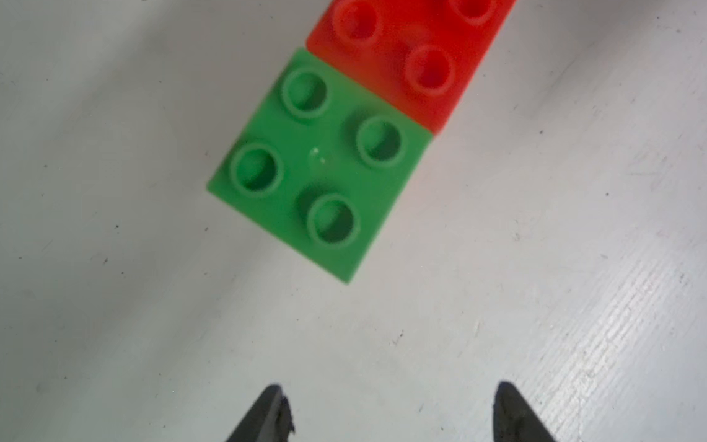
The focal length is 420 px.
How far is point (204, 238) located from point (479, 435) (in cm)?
16.0

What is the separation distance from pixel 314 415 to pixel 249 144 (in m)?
0.165

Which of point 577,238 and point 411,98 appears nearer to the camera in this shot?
point 411,98

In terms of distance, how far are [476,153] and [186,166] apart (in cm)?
14.8

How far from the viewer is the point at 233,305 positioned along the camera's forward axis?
214 millimetres

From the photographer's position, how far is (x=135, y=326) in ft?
0.703

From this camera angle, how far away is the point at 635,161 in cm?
21.1

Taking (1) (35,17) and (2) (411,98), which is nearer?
(2) (411,98)

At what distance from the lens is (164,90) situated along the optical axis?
0.718 feet

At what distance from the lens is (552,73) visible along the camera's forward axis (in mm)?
214

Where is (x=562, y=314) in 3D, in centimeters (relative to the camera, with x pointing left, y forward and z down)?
(-10.7, 20.9, 4.4)

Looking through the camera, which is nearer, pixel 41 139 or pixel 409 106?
pixel 409 106

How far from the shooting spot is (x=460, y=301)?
211mm

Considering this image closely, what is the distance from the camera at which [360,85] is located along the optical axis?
7.8 cm

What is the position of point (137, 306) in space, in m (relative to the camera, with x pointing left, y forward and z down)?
(0.101, 0.215, 0.036)

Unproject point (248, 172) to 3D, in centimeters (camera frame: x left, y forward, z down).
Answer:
(1.9, 7.8, -0.9)

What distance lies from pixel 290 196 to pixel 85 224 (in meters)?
0.182

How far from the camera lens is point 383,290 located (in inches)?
8.34

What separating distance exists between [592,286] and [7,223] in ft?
0.949

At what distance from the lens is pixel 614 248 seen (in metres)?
0.209

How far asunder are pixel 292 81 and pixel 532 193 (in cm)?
17.1
